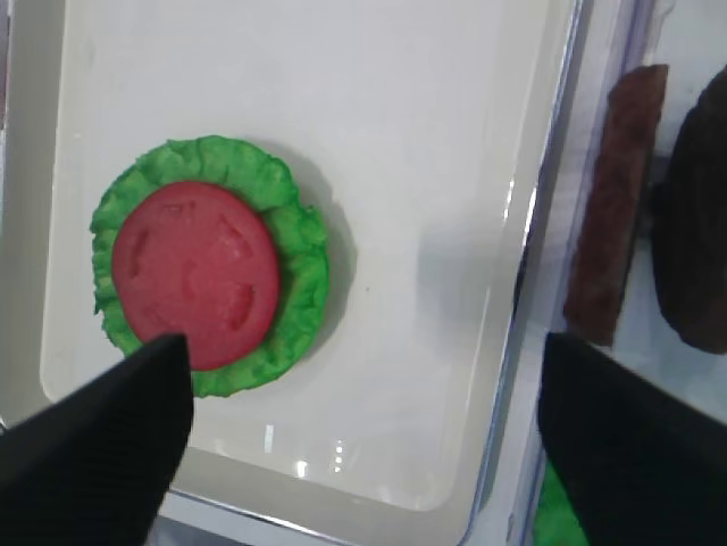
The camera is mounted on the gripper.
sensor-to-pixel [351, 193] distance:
253 millimetres
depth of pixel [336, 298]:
261 millimetres
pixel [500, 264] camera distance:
244 millimetres
